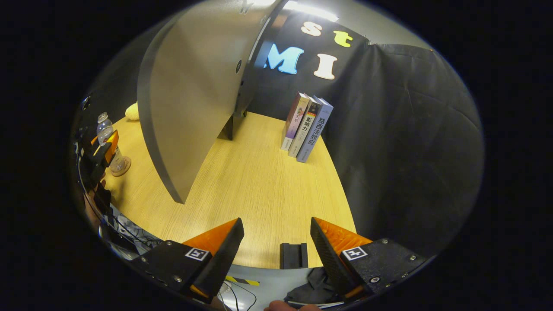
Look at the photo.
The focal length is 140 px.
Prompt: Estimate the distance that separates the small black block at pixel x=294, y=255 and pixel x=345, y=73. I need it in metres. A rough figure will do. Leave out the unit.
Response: 1.19

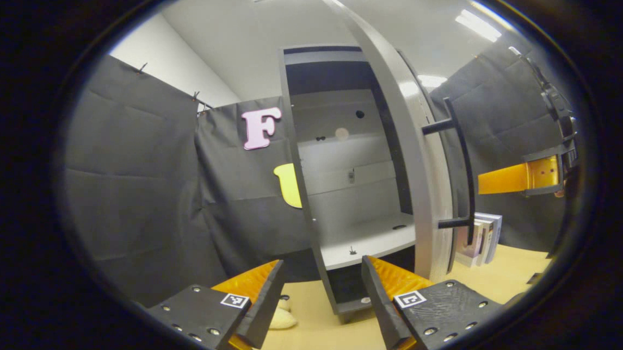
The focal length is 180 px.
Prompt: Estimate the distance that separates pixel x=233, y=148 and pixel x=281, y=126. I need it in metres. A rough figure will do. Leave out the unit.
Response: 0.35

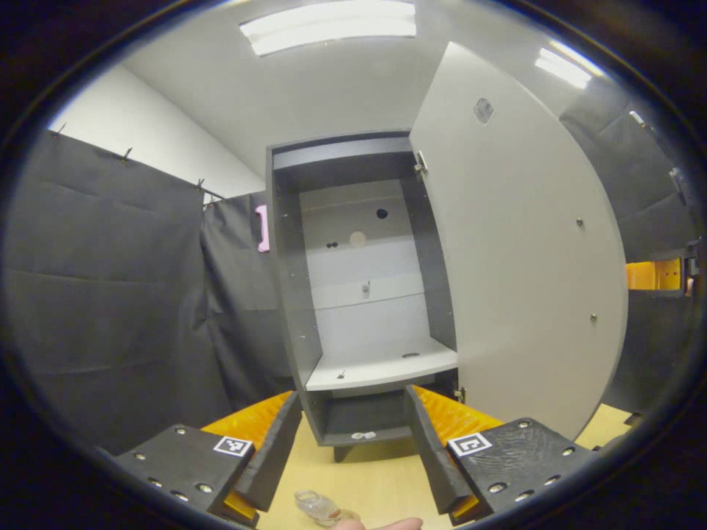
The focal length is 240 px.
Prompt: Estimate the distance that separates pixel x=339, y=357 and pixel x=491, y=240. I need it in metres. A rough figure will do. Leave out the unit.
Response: 0.55

